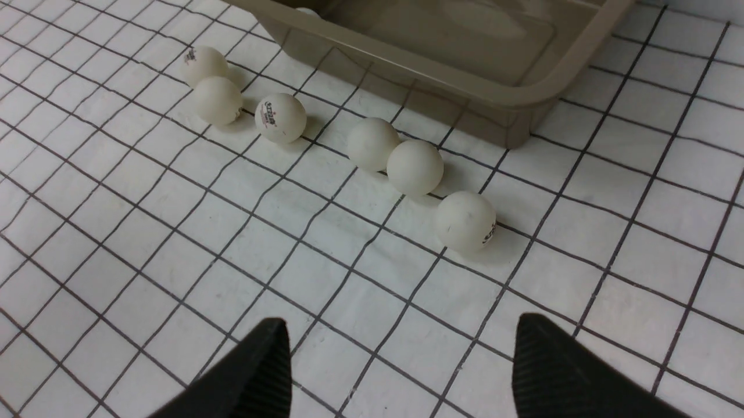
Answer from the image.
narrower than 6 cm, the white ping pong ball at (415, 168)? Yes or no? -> yes
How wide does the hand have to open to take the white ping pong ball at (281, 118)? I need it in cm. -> 3 cm
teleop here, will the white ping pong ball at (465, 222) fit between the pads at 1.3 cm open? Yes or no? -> no
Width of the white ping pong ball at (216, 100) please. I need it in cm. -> 3 cm
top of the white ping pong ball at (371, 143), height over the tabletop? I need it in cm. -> 2 cm
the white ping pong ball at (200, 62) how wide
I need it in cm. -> 3 cm
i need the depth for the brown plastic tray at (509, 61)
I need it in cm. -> 32 cm
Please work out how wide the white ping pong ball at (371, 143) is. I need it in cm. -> 3 cm
